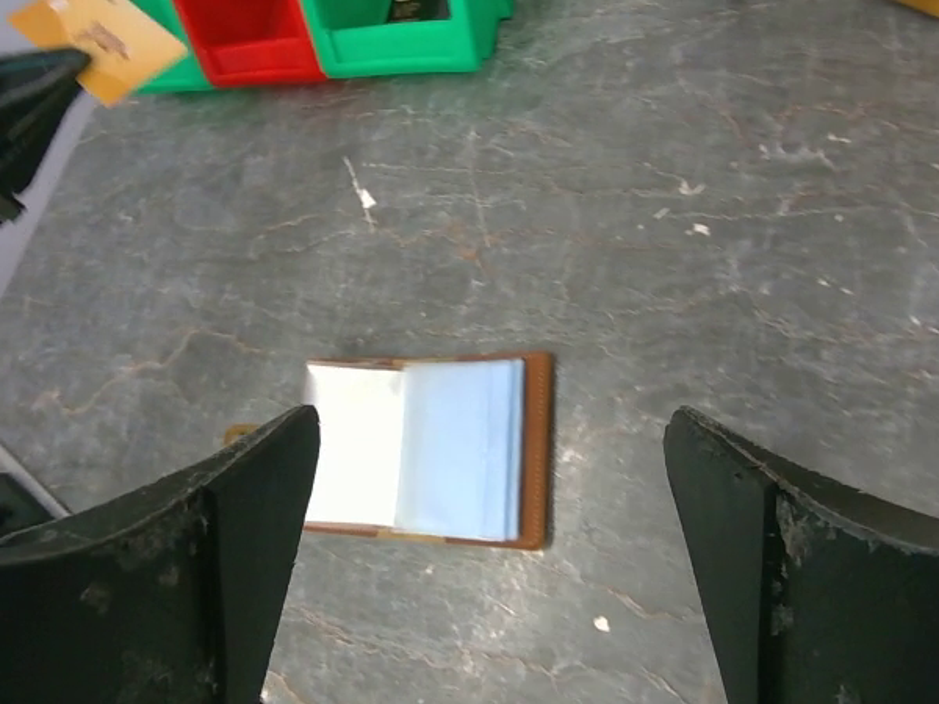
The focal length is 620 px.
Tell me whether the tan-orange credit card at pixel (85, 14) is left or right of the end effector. For the tan-orange credit card at pixel (85, 14), it's left.
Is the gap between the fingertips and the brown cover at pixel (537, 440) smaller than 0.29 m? yes
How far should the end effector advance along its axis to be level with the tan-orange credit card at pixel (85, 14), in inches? The tan-orange credit card at pixel (85, 14): 10.5 in.
